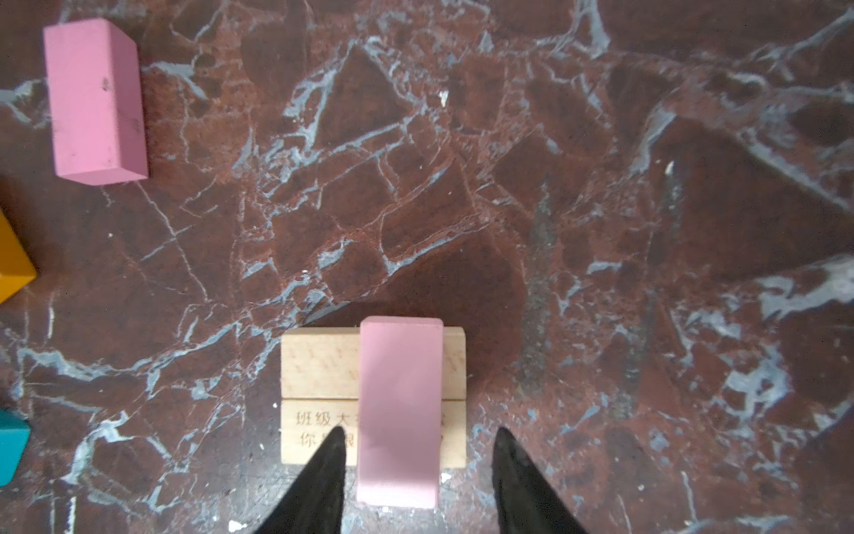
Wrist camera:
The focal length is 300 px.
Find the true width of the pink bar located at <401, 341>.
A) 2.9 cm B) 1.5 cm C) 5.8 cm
A

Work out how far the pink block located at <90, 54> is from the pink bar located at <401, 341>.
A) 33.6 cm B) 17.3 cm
B

